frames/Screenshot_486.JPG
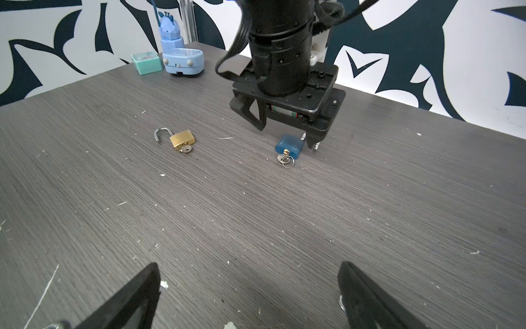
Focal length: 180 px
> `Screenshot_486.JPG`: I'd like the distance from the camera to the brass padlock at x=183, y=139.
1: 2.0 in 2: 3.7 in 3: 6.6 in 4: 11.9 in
4
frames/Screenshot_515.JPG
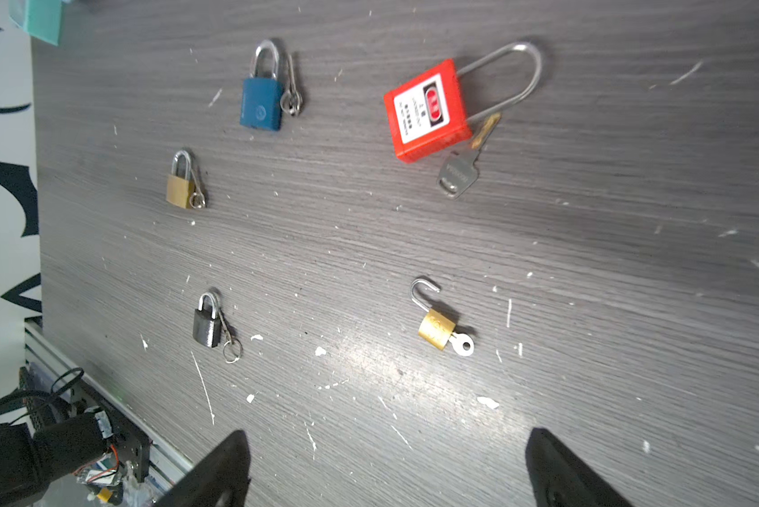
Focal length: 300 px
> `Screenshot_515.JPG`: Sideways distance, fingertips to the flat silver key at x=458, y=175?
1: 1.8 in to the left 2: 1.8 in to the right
2
